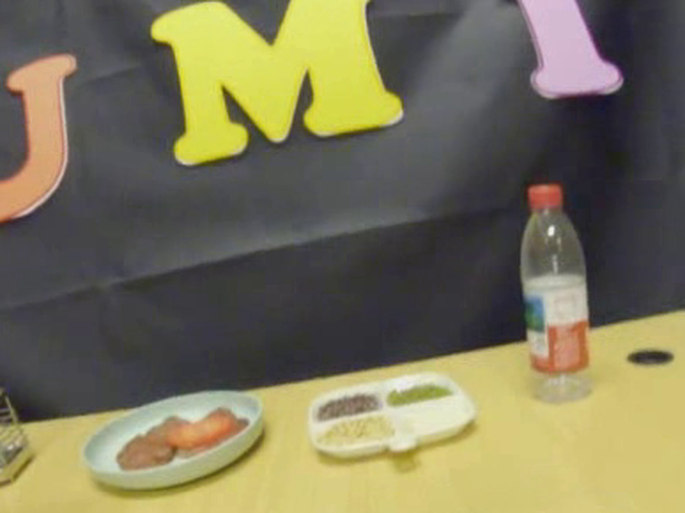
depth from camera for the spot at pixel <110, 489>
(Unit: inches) 19.6 inches
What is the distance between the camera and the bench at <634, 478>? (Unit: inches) 14.2 inches
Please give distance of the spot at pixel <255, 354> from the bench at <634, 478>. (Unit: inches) 24.6 inches
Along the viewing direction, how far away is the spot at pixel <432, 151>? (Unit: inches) 34.3 inches
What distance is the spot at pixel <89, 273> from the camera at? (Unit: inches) 33.8 inches
